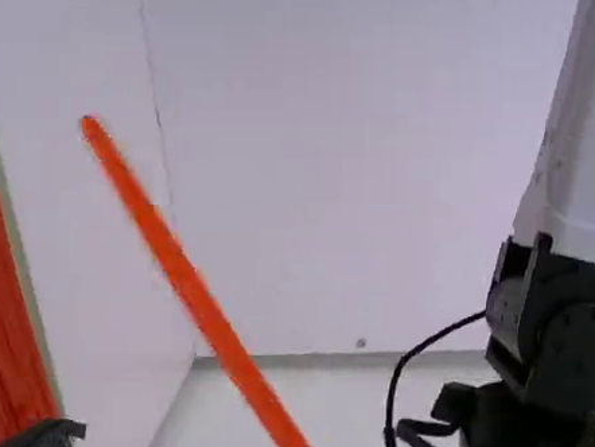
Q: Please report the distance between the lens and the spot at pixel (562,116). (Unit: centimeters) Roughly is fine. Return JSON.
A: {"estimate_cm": 26}
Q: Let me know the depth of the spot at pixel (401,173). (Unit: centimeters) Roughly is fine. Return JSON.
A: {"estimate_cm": 83}
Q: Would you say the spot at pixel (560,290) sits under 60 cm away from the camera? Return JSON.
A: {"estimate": true}
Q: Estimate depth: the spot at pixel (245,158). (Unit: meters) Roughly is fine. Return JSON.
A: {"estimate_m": 0.84}
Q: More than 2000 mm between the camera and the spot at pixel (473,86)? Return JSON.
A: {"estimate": false}
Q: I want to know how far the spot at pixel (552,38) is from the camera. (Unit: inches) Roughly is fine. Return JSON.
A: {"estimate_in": 29}
